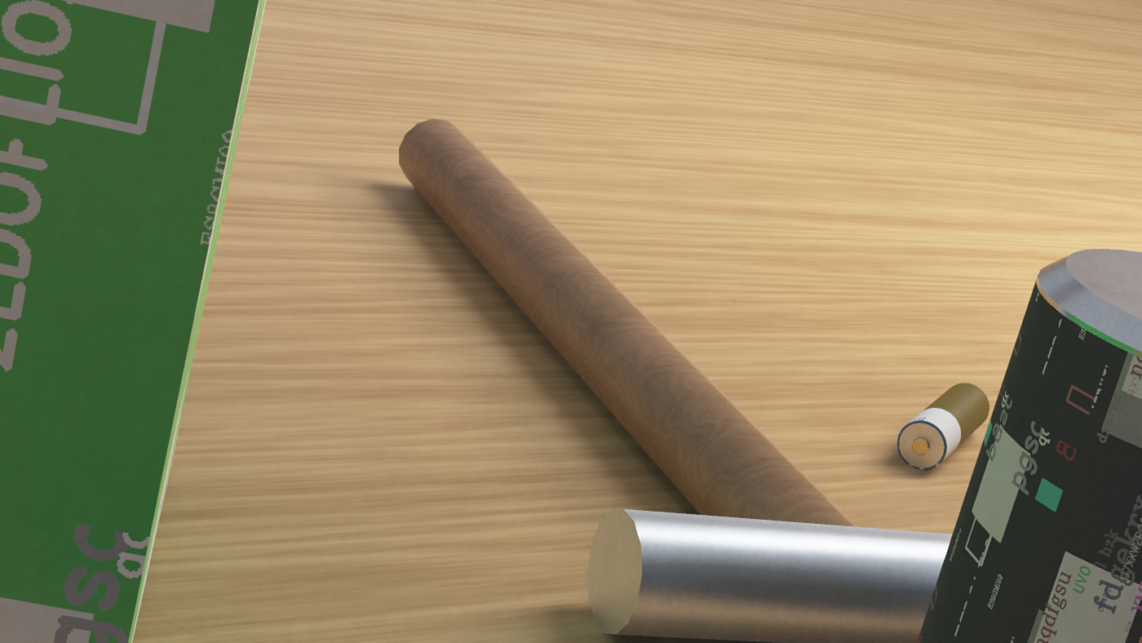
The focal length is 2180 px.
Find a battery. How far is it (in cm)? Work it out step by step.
Position in the image: (943, 426)
Edge pixels: (926, 408), (960, 444)
Size in pixels = sqrt((960 - 926)^2 + (444 - 408)^2) = 50 px
Physical size ≈ 1.4 cm
Depth = focal length * physical size / size in pixels = 2180 * 1.4 / 50 = 61.0 cm
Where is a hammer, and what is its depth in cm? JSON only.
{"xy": [691, 441], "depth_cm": 53.2}
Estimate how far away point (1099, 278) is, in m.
0.397
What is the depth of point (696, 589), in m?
0.455
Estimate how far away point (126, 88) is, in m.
0.295
